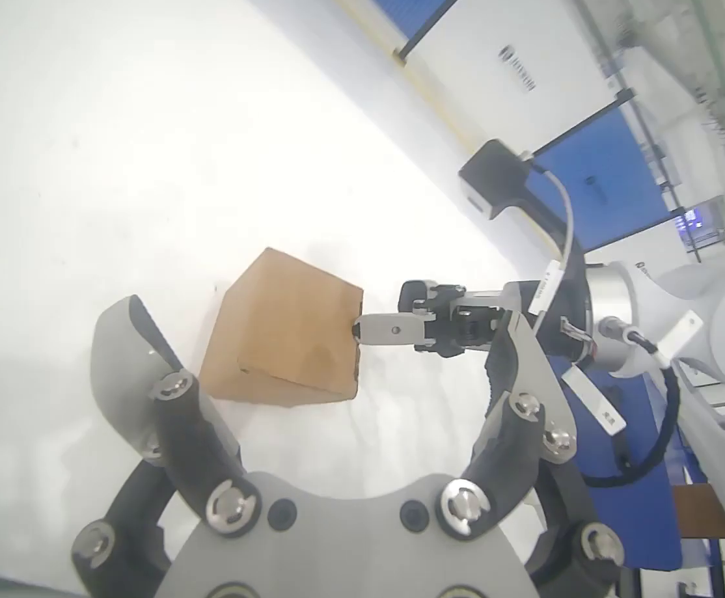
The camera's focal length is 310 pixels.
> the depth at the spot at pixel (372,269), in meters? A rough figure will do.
approximately 0.38 m
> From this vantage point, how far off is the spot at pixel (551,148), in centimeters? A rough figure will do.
approximately 289 cm
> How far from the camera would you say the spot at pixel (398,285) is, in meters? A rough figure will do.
approximately 0.41 m
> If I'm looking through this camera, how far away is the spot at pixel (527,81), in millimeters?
approximately 2519 mm
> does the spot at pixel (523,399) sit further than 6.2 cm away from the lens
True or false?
true
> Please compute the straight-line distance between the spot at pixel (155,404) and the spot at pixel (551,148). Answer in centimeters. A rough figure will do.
approximately 365 cm
